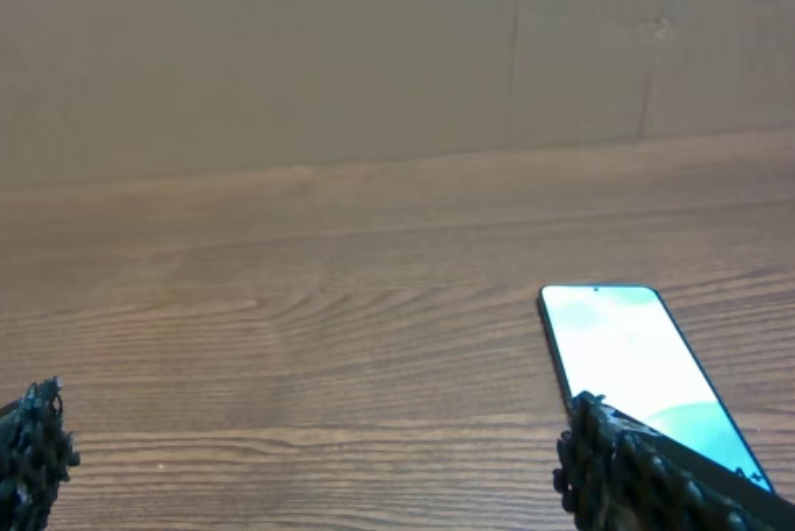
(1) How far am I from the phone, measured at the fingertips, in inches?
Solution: 10.7
